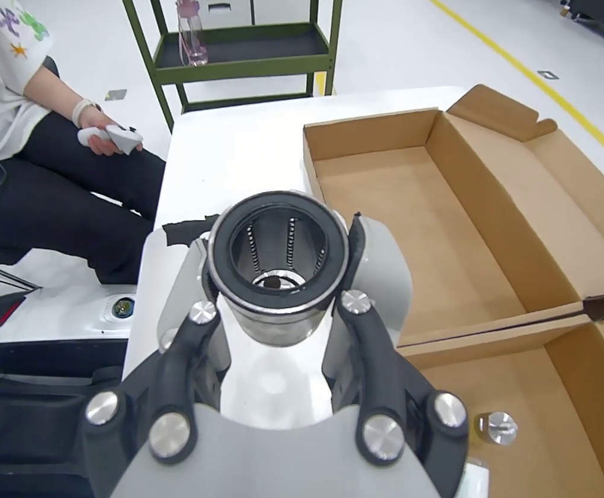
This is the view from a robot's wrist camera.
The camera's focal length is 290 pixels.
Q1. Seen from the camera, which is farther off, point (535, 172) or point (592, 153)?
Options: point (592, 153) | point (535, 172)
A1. point (592, 153)

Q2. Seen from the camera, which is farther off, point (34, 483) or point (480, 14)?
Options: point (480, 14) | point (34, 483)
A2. point (480, 14)

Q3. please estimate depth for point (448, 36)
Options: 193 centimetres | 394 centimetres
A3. 193 centimetres

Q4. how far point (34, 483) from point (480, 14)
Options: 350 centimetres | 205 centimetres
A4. 350 centimetres

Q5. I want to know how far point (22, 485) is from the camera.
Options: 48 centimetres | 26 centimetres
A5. 48 centimetres

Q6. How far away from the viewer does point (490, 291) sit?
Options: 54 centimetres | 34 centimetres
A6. 34 centimetres

